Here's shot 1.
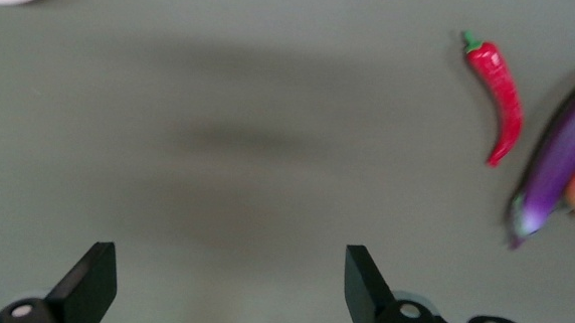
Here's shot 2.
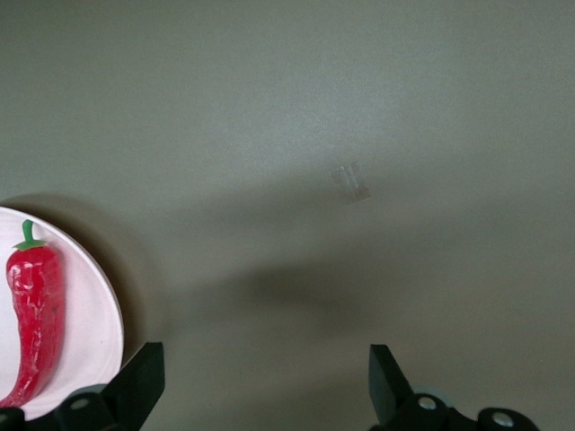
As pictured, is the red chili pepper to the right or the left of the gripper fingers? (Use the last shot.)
Left.
